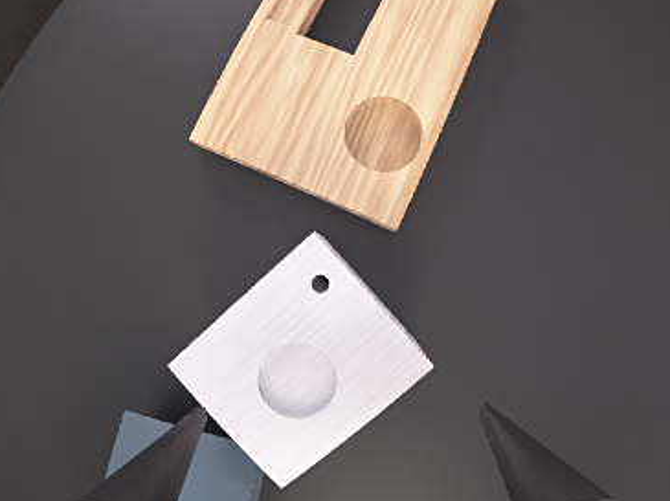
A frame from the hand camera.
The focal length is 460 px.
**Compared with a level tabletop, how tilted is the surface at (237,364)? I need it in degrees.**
0

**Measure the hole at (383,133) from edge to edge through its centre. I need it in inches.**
1.8

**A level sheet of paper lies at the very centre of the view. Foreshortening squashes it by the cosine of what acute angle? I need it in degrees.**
2

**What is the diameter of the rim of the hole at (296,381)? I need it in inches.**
1.5

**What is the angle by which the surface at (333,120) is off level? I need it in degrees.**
1

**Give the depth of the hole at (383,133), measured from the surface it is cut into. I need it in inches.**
0.5

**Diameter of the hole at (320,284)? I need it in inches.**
0.3

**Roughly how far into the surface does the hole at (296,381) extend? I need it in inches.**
0.2

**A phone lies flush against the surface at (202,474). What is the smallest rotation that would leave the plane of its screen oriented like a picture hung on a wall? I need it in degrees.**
58

